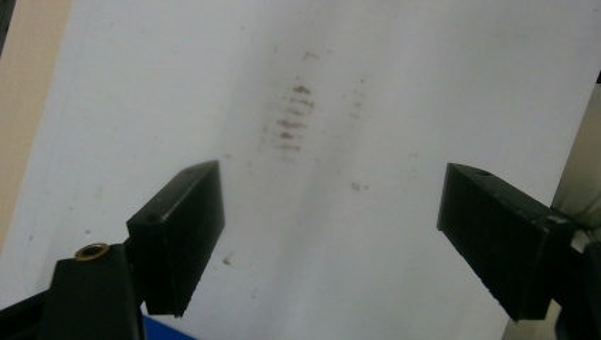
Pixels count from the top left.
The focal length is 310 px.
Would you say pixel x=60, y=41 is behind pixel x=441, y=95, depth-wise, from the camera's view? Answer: yes
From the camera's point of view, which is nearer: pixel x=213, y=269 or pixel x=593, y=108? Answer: pixel x=213, y=269
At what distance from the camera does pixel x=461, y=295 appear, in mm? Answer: about 268 mm
